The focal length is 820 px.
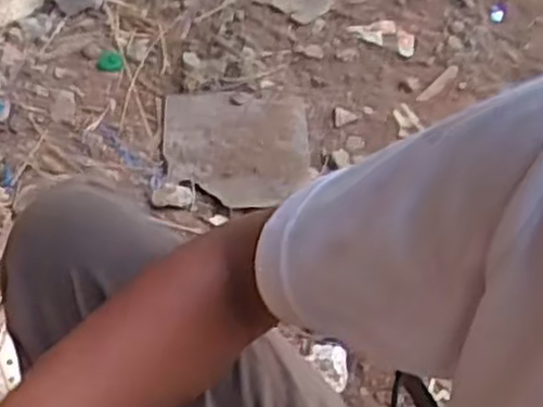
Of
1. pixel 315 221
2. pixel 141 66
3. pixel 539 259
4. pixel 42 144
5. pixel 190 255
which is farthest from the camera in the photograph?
pixel 141 66

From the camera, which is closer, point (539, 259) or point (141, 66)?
point (539, 259)

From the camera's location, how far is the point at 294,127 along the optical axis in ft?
4.110

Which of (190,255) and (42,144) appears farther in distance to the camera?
(42,144)

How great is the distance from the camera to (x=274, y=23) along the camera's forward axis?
54.26 inches

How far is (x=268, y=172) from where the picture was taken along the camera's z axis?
118.3cm

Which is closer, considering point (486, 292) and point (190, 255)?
point (486, 292)

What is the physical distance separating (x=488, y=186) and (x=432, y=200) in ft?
0.092

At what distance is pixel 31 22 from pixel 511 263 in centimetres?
110.9

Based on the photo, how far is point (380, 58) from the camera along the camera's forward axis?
1366mm

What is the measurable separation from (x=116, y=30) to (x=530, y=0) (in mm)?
757

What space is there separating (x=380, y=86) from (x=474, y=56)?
0.216m

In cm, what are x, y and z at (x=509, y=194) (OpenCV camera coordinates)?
(8.7, -0.3, 31.4)

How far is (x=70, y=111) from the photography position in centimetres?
120.7

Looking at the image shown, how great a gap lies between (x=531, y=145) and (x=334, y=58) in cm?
107.5

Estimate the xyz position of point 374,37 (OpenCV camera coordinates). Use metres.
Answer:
(0.169, -0.276, 1.404)

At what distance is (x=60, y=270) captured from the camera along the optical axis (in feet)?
1.619

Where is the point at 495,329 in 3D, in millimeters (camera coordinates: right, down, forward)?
(90, 51, 339)

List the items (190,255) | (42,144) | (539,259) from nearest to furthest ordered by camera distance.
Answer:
(539,259)
(190,255)
(42,144)

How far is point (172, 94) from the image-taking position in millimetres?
1253

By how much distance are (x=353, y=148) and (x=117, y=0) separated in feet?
1.516

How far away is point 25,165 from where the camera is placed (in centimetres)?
112.7

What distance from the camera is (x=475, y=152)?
32.7 cm
